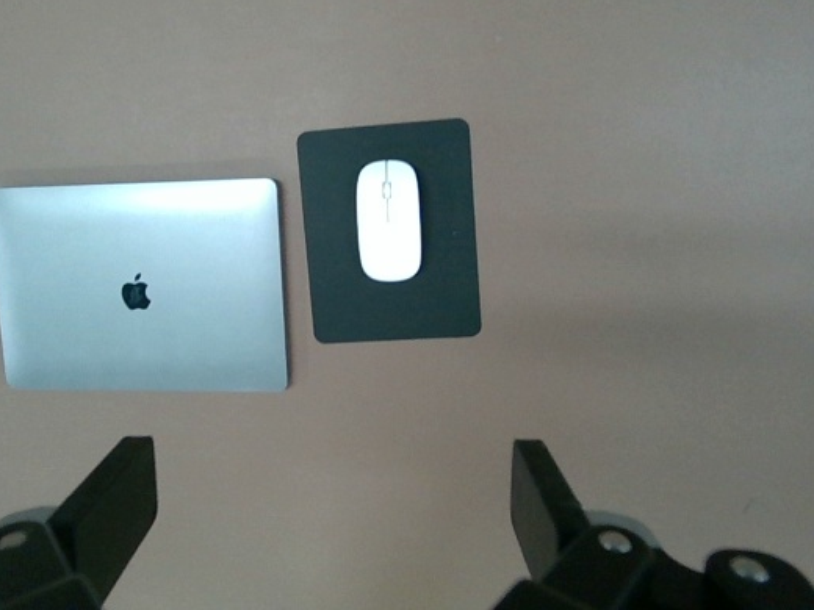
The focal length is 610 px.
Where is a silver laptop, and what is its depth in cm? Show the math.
Location: (135, 285)
Opposite edges: (133, 183), (140, 388)
Apparent span = √((140 - 133)² + (388 - 183)²) = 205 px
Actual span ≈ 20.9 cm
Depth = focal length · actual span / apparent span = 610 · 20.9 / 205 = 62.2 cm
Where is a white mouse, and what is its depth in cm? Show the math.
Location: (388, 219)
Opposite edges: (386, 160), (391, 280)
Apparent span = √((391 - 386)² + (280 - 160)²) = 120 px
Actual span ≈ 11.3 cm
Depth = focal length · actual span / apparent span = 610 · 11.3 / 120 = 57.4 cm
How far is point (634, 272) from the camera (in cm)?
56.8
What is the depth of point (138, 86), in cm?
59.4
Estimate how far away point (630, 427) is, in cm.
58.5
